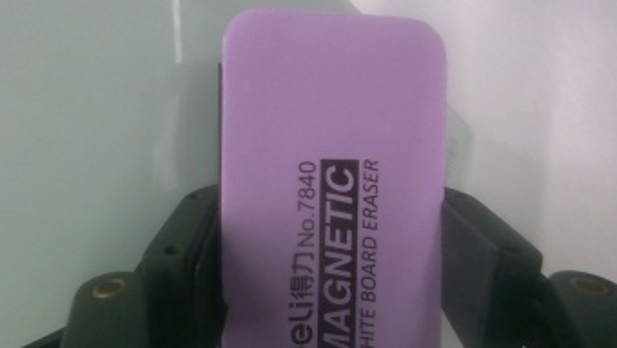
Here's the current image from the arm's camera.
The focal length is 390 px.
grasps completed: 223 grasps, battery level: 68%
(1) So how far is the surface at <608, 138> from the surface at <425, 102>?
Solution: 13.0 cm
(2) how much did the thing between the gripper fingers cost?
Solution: can't tell its price from the photo.
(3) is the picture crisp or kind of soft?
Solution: a bit soft and grainy
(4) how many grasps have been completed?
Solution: 223 grasps
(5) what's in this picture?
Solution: a purple magnetic whiteboard eraser sits between two dark gripper fingers, with a pale grey and whitish background behind it.
